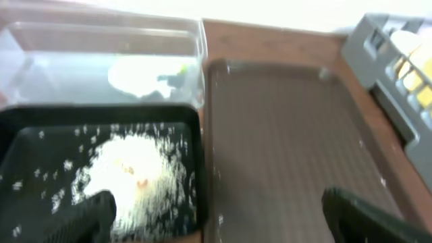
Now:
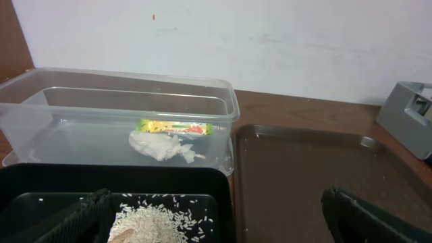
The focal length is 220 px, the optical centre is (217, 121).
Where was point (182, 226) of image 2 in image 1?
[163, 148]
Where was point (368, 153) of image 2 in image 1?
[323, 84]
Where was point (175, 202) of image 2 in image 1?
[156, 131]
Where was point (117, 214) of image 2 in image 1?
[109, 142]
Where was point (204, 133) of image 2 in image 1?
[179, 72]
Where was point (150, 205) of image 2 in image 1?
[135, 134]
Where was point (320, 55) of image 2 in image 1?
out of view
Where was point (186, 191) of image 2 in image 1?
[164, 120]
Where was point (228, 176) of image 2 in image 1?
[199, 108]
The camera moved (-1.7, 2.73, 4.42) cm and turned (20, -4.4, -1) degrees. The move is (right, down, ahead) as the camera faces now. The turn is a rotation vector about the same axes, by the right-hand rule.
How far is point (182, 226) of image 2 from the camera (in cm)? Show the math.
In image 1: (163, 148)
Lens distortion: small
With the camera's turn undone = (163, 148) rotated by (-20, 4.4, 1) degrees = (175, 231)
Parallax in x = 175 - 182 = -7 px, too small to triangulate
Estimated depth ≈ 25.3 cm
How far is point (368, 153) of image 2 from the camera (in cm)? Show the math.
In image 1: (323, 84)
Lens distortion: small
With the camera's turn undone = (323, 84) rotated by (-20, 4.4, 1) degrees = (345, 164)
Parallax in x = 345 - 368 = -23 px
Pixels from centre = 345 - 217 = 128 px
Depth = (focal length * move right - pixels from centre * move ahead) / parallax = (220 * (-1.7) - 128 * 4.42) / (-23) = (-374 - 565.76) / (-23) = -939.76 / (-23) = 40.9 cm
